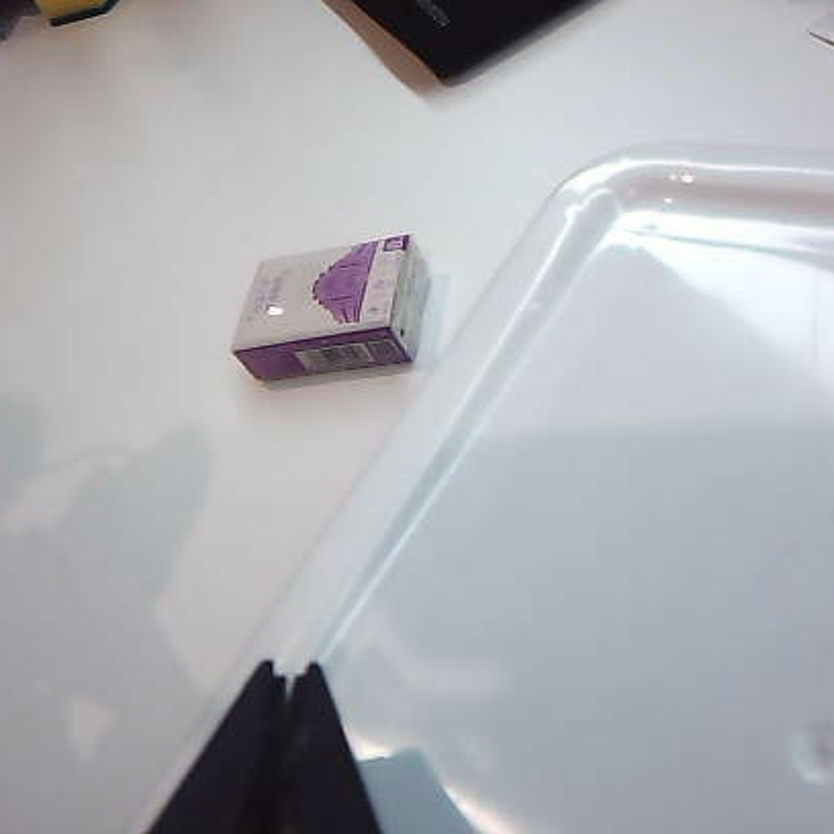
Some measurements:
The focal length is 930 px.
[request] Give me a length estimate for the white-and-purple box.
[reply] ~0.081 m
